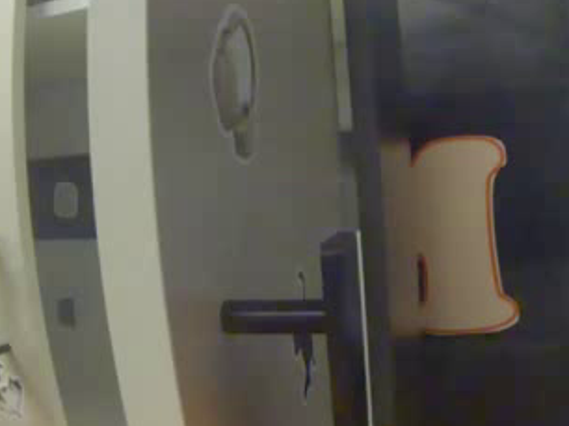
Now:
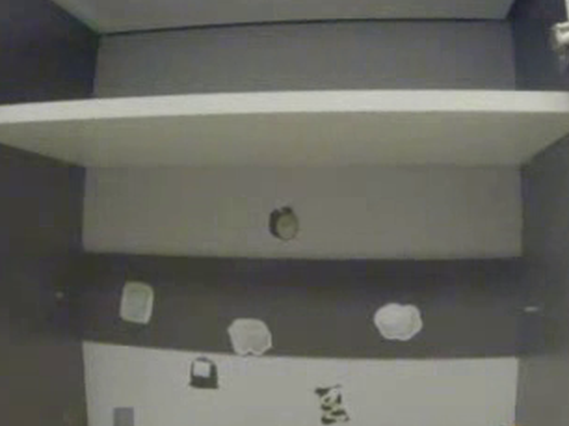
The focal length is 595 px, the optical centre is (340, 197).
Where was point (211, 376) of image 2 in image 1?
hidden
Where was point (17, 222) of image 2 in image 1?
out of view
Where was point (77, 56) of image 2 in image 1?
out of view
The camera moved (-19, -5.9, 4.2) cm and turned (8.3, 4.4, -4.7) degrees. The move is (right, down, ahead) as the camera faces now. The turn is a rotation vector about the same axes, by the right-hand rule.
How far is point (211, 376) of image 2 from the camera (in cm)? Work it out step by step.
In image 1: hidden, so can't triangulate
Estimated depth ≈ 62.4 cm
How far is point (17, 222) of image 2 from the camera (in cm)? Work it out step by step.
In image 1: out of view, so can't triangulate
Estimated depth ≈ 52.6 cm
